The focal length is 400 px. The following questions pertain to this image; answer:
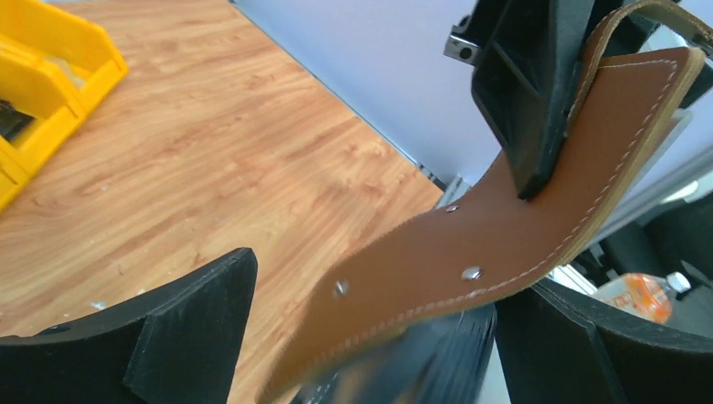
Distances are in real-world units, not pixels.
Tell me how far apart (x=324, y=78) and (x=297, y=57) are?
87mm

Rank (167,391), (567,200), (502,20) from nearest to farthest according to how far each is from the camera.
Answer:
1. (167,391)
2. (567,200)
3. (502,20)

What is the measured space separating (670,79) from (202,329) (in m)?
0.132

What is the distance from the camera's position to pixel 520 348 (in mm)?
112

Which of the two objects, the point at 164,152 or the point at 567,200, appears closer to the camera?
the point at 567,200

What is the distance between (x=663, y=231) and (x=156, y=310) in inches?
112.43

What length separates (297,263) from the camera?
579mm

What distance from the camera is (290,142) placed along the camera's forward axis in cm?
72.9

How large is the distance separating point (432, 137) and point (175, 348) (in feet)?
2.909

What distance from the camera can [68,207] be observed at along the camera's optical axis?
0.471 metres

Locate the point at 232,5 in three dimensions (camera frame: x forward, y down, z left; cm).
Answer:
(92.0, -45.6, 28.6)

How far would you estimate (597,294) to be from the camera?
80.6 centimetres

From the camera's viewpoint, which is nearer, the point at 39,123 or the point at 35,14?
the point at 39,123

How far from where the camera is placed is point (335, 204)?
0.690 metres

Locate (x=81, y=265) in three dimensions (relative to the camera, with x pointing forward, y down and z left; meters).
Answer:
(0.439, 0.070, 0.303)

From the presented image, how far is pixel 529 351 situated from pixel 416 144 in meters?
0.878

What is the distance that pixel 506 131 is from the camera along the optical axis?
0.162 m

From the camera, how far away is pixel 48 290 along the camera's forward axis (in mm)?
412

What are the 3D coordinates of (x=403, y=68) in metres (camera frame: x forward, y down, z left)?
(0.884, -0.299, -0.105)

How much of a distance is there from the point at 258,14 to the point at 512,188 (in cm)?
101.6

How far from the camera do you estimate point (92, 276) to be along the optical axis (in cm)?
43.9

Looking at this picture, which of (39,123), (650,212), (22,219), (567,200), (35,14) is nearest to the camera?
(567,200)

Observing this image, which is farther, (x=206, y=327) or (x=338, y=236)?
(x=338, y=236)
